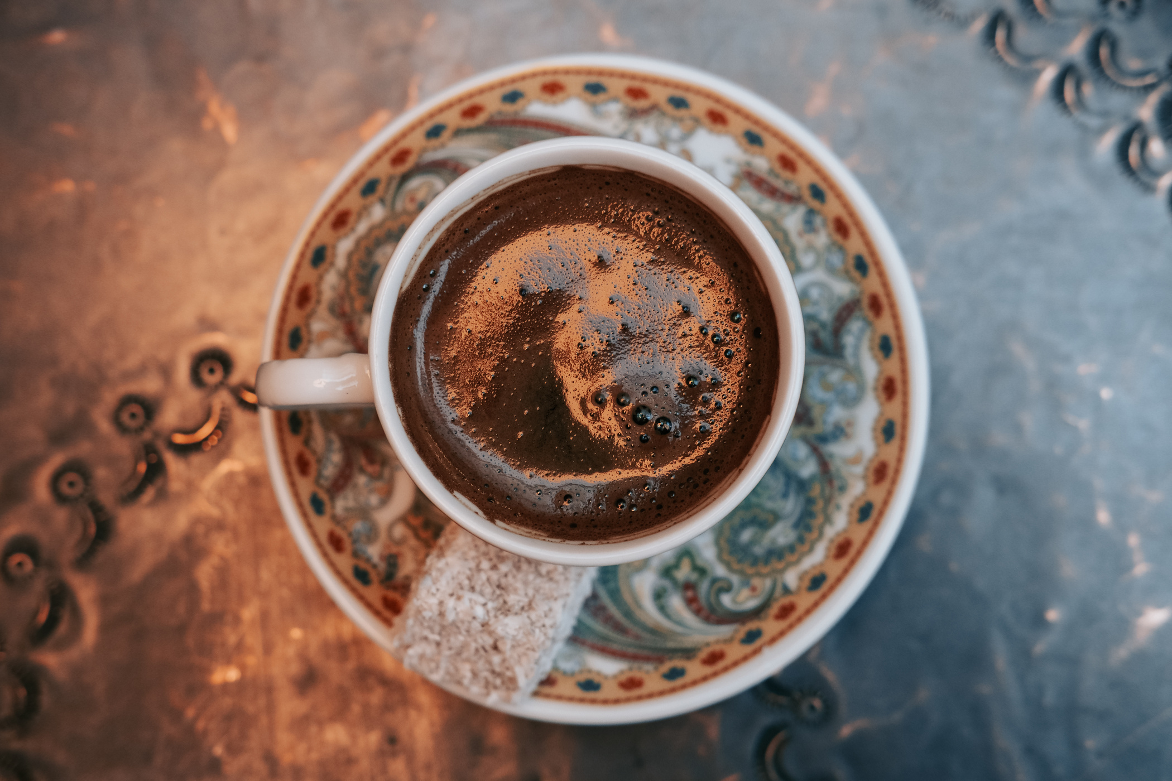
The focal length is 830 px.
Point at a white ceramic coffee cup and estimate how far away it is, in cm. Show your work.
Pixel: (412, 253)
Endpoints: (257, 384), (796, 309)
Apparent size = √((796 − 257)² + (384 − 309)²) = 544 px
True size ≈ 8.2 cm
Distance = focal length × true size / apparent size = 830 × 8.2 / 544 = 12.5 cm
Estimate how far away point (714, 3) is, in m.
0.183
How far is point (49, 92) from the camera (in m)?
0.189
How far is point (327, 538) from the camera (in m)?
0.150
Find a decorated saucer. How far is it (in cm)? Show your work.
Pixel: (754, 547)
Endpoints: (322, 196), (880, 557)
Apparent size = √((880 − 322)² + (557 − 196)²) = 665 px
True size ≈ 11.9 cm
Distance = focal length × true size / apparent size = 830 × 11.9 / 665 = 14.9 cm
